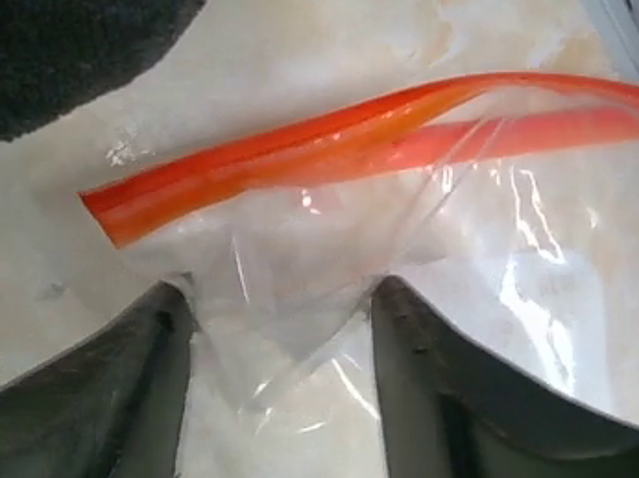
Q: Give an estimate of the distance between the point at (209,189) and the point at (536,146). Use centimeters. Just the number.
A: 10.3
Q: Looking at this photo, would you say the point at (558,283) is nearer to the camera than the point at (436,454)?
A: nope
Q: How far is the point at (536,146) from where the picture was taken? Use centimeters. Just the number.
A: 21.5
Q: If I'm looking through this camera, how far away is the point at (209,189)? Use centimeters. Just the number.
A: 16.7
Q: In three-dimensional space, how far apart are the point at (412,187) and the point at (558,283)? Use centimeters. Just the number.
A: 6.0
